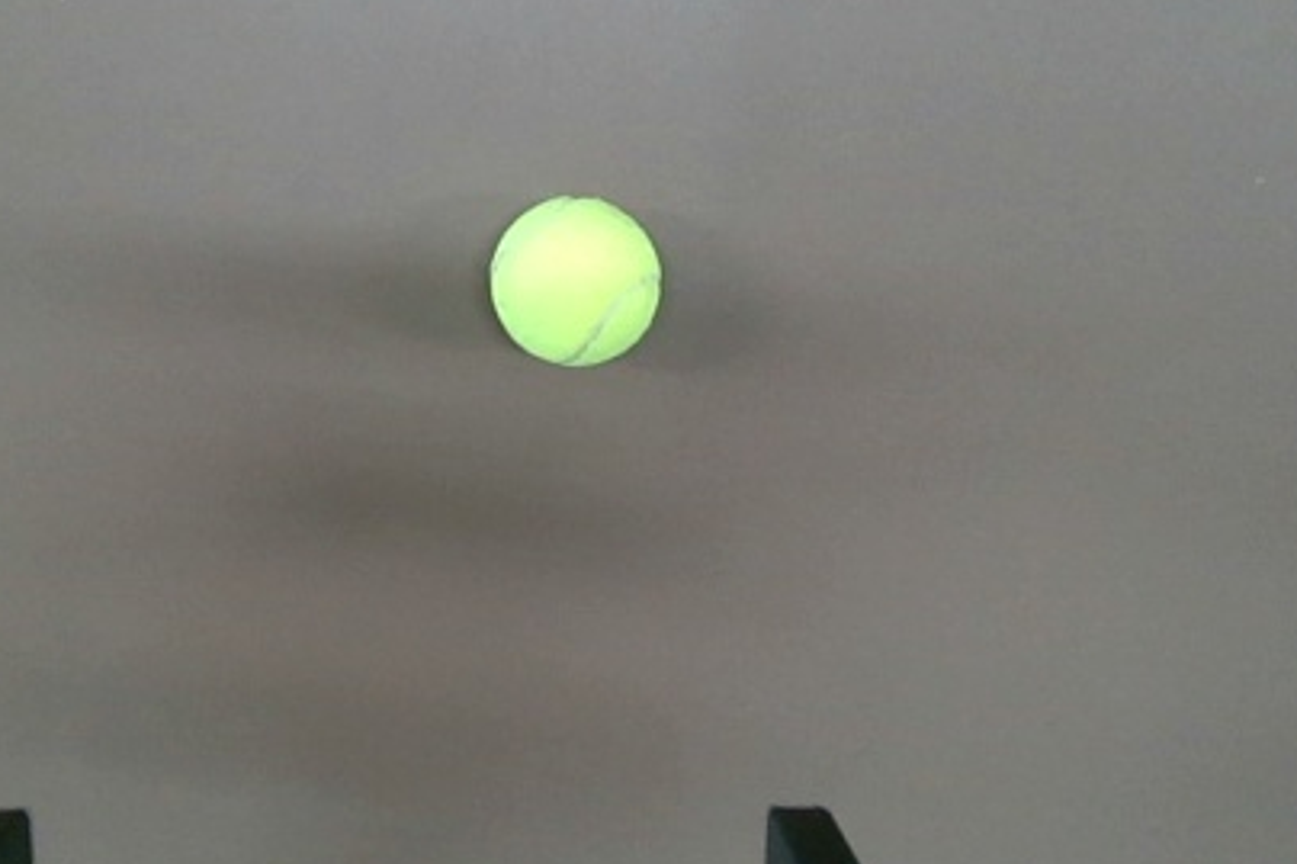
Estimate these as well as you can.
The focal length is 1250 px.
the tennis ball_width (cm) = 6.3
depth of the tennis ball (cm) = 46.6
